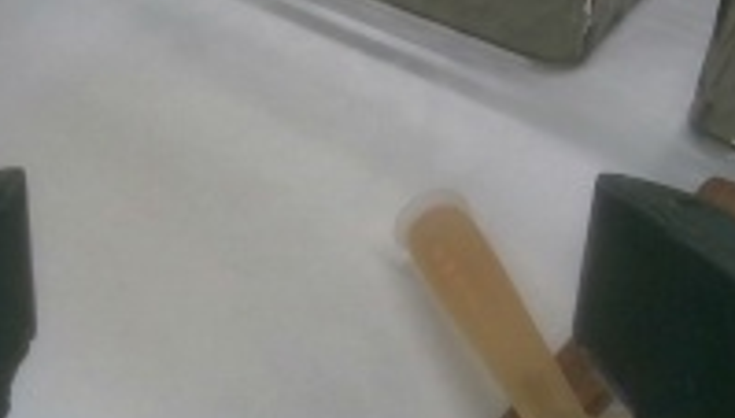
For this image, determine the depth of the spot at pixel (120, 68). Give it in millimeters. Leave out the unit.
284

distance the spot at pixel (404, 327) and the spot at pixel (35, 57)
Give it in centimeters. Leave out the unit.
18.2

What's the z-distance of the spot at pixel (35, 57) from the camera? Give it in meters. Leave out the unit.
0.292

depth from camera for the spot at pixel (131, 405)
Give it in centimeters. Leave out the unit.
19.7

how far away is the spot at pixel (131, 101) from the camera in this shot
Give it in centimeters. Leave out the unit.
27.2

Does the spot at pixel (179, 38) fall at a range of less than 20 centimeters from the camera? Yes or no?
No

